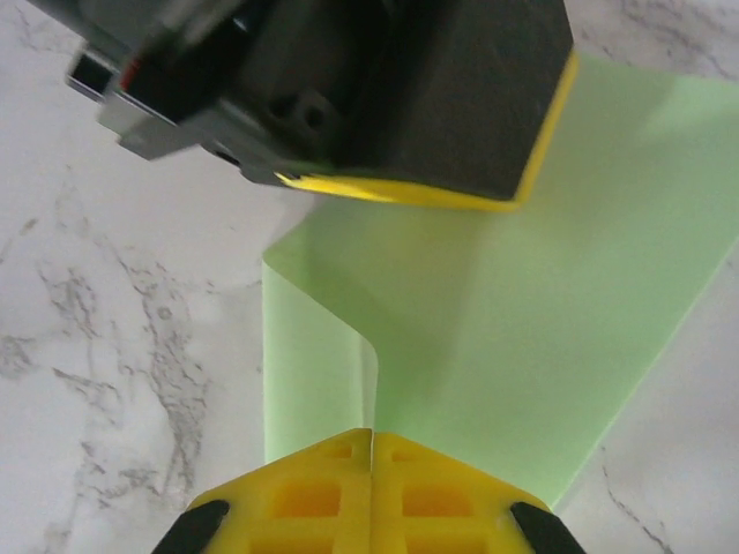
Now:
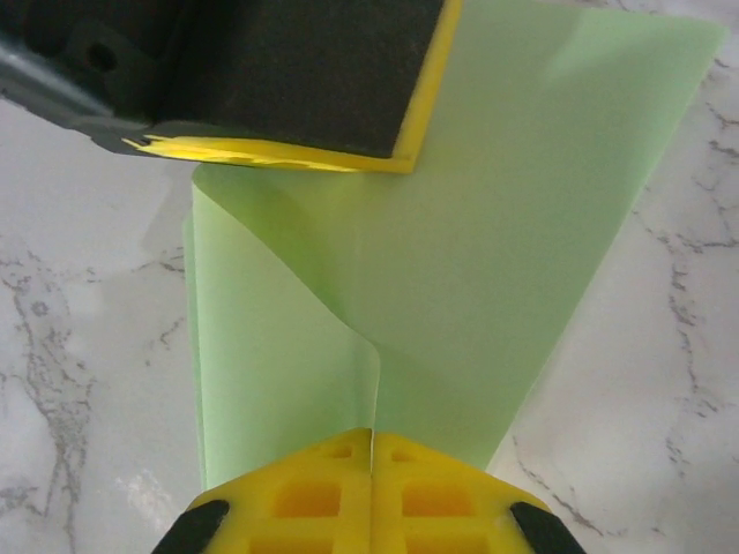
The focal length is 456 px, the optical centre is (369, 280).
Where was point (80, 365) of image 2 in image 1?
[198, 366]
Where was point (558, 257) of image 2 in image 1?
[650, 301]
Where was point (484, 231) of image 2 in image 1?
[578, 272]
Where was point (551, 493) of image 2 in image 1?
[641, 525]
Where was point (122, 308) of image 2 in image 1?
[238, 319]
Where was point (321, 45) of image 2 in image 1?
[471, 111]
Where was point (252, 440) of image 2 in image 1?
hidden
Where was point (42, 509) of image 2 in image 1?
[160, 491]
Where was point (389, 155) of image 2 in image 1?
[511, 198]
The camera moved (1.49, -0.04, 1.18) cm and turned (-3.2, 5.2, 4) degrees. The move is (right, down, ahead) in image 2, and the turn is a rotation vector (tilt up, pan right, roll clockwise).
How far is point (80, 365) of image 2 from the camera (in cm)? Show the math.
Same point in image 1: (198, 366)
Lens distortion: small
With the camera's turn undone = (198, 366) rotated by (3.2, -5.2, -4) degrees = (157, 356)
Disparity in x = 157 − 80 = 77 px
Pixels from centre = 157 − 369 = -212 px
Depth = (focal length × move right − pixels from centre × move ahead) / disparity = (456 × 1.49 − (-212) × 1.18) / 77 = (679.44 − (-250.16)) / 77 = 929.6 / 77 = 12.1 cm
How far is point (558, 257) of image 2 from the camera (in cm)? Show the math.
Same point in image 1: (650, 301)
Lens distortion: small
With the camera's turn undone = (650, 301) rotated by (3.2, -5.2, -4) degrees = (596, 258)
Disparity in x = 596 − 558 = 38 px
Pixels from centre = 596 − 369 = 227 px
Depth = (focal length × move right − pixels from centre × move ahead) / disparity = (456 × 1.49 − 227 × 1.18) / 38 = (679.44 − 267.86) / 38 = 411.58 / 38 = 10.8 cm
